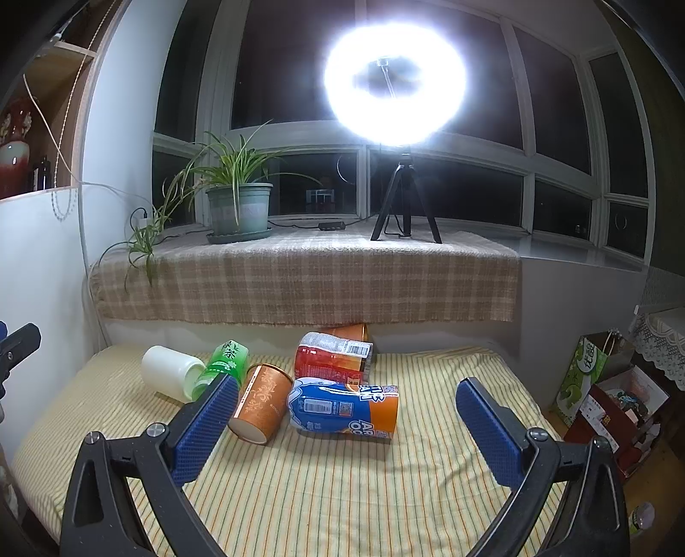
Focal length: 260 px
1. Does the spot at pixel x=238, y=463 lie beyond 9.8 centimeters of the camera?
yep
2. How far away from the viewer does the spot at pixel x=461, y=297 sit? Measure in cm. Digits only.
44.0
3. Depth of the spot at pixel x=312, y=81 from the viewer? Measure in cm. Digits only.
91.0
4. Which is nearer to us in this shot, the spot at pixel x=472, y=215 or the spot at pixel x=325, y=424?
spot at pixel x=325, y=424
5. depth from camera for the spot at pixel x=479, y=218
Measure in cm. Digits only.
114.6
6. How far is the spot at pixel x=555, y=234 from me, looking through this camera? Measure in cm. Digits only.
111.9
7. I'd like to know the distance between the spot at pixel x=461, y=297 and the spot at pixel x=312, y=81. Measure in cm. Digits only.
116.0
8. In three-dimensional space, how far apart are the spot at pixel x=555, y=234 and the spot at pixel x=472, y=215? Measure in cm. Digits only.
57.5
